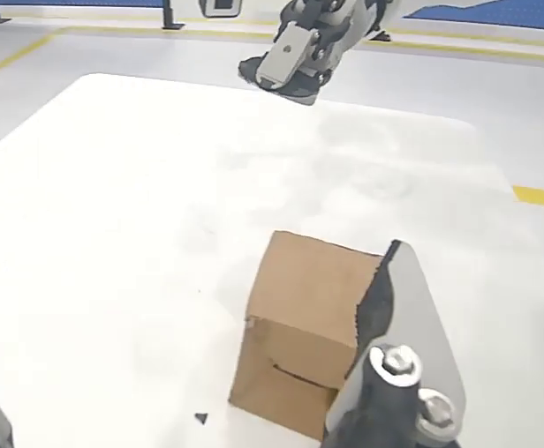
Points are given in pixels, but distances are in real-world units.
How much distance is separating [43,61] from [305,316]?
278.6 centimetres

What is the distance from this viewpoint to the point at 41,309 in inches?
11.52

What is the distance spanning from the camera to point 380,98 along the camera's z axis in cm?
226.7

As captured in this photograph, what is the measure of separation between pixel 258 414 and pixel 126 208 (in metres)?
0.234

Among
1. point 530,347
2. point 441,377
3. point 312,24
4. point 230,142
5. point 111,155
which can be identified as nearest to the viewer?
point 441,377

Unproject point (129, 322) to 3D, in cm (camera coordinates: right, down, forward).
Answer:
(-10.4, 7.4, 30.0)

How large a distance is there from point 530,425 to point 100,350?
281mm

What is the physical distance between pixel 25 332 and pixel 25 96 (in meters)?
2.140

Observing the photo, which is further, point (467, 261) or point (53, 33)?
point (53, 33)

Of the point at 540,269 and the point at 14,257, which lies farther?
the point at 540,269

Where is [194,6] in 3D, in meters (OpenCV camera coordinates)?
(-0.525, -1.539, 2.921)

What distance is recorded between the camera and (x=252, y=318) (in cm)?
22.5

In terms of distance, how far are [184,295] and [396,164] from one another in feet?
1.061

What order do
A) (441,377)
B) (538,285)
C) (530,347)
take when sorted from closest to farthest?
1. (441,377)
2. (530,347)
3. (538,285)

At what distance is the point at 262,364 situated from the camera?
0.799 feet

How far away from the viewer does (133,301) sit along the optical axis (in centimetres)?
31.7

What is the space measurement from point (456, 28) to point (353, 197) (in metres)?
3.008

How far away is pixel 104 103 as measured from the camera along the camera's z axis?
1.892 ft

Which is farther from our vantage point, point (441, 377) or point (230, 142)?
point (230, 142)

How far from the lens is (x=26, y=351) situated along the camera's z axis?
0.863 ft

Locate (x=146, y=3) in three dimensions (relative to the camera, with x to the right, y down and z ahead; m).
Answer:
(-0.884, -1.607, 2.924)

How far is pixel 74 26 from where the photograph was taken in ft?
9.775

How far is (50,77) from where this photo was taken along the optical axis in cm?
218.7
